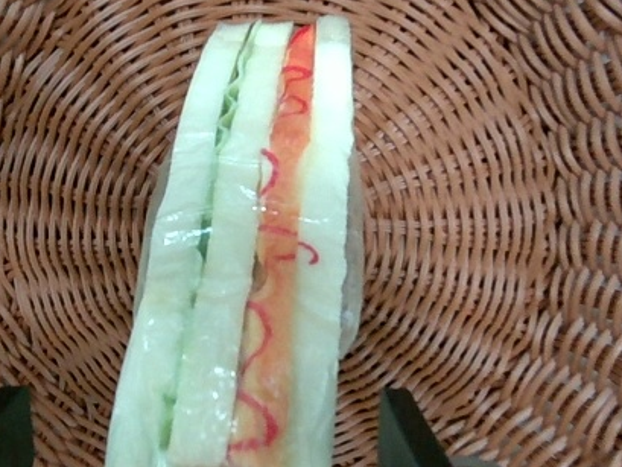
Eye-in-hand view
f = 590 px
lateral/vertical alignment correction for the reddish-brown basket near (554, 171)
Options: left 4.8 in, up 2.2 in | right 4.8 in, up 2.2 in | left 4.8 in, down 2.2 in | right 4.8 in, down 2.2 in
=> right 4.8 in, up 2.2 in
how far left or right do the fingers have to go to be in line with the sandwich near (247, 277)
=> Right 0.4 in
Report the distance the reddish-brown basket near (554, 171) lies ahead of the fingertips along the gripper's heading.
Options: 4.5 in | 1.3 in | 8.2 in | 2.4 in
=> 2.4 in
How far is the sandwich near (247, 277) from where the picture was taken?
Options: 5.5 in | 2.9 in | 1.5 in | 0.8 in
=> 5.5 in
how far is the sandwich near (247, 277) off the gripper line vertically in the hand cam
Options: down 1.6 in | up 1.6 in
=> up 1.6 in
